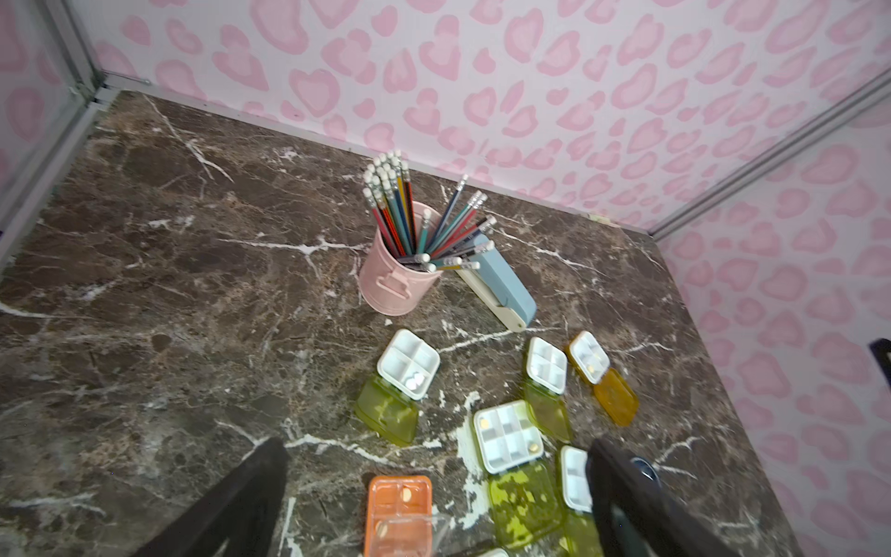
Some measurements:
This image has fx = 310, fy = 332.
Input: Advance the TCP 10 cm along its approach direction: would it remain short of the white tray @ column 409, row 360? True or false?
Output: true
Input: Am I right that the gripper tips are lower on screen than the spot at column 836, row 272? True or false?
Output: True.
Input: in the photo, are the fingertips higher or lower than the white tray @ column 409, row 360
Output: In the photo, the fingertips appear lower than the white tray @ column 409, row 360.
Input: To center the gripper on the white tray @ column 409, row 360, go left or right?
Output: Going by the photo, left.
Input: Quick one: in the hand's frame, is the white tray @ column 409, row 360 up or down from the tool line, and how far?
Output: Shift 17.4 cm down.
